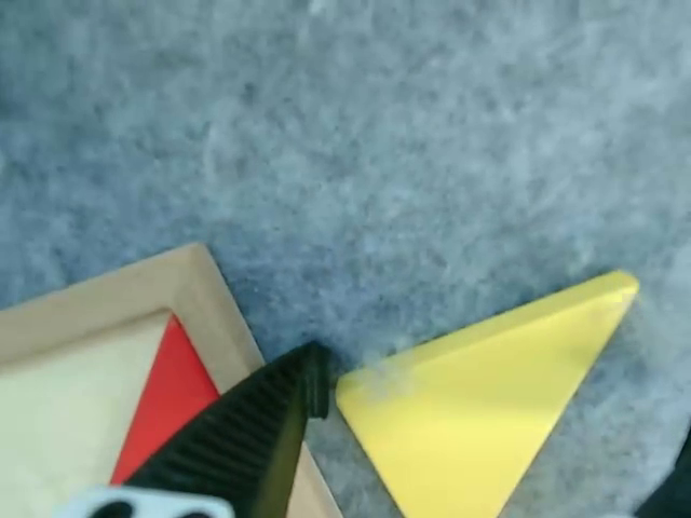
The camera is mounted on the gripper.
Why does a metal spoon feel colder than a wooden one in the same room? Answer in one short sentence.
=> Metal conducts heat away from your hand faster than wood does.
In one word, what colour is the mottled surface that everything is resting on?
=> Grey
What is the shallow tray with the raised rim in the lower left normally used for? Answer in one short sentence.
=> It is normally used to hold flat shaped pieces in place, like those of a puzzle.
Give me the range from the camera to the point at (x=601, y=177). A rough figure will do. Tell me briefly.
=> The distance between the lens and the point at (x=601, y=177) is 4 in.
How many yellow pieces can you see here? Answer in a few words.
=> Just one yellow piece.
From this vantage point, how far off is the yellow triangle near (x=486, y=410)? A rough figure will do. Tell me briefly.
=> From the lens, the yellow triangle near (x=486, y=410) is about 4 in away.
